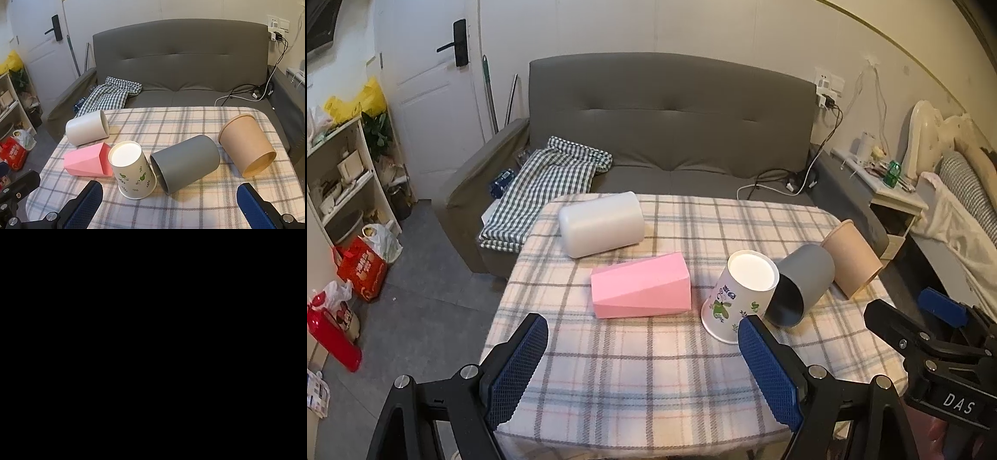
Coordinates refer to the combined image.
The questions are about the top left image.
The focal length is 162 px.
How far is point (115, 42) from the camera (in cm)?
88.0
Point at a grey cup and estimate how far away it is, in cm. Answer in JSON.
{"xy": [186, 163], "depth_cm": 23.4}
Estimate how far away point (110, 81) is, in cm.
99.3
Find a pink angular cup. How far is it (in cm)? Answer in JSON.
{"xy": [88, 163], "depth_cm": 26.1}
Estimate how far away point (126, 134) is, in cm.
39.0
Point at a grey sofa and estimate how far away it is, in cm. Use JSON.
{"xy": [181, 59], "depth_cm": 88.3}
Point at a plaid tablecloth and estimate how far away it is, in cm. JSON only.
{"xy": [186, 211], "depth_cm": 23.5}
